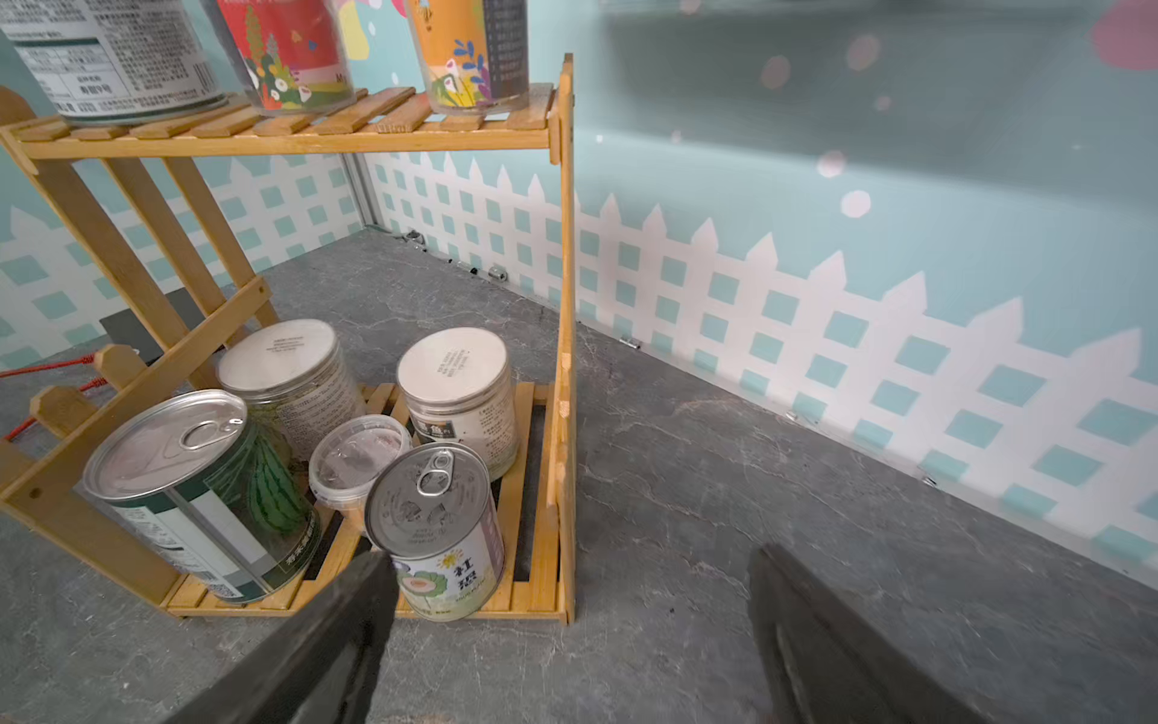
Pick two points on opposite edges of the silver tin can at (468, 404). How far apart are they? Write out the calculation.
Real size ≈ 7.6 cm
Edge pixels: (409, 411), (513, 399)
Apparent size = √((513 - 409)² + (411 - 399)²) = 105 px
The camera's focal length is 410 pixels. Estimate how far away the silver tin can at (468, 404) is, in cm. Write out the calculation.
Distance = focal length · real size / apparent size = 410 · 7.6 / 105 = 29.7 cm
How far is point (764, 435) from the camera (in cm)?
41.0
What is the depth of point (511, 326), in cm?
55.3
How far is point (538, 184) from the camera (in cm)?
54.4
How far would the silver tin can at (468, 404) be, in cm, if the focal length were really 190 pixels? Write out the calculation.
Distance = focal length · real size / apparent size = 190 · 7.6 / 105 = 13.8 cm
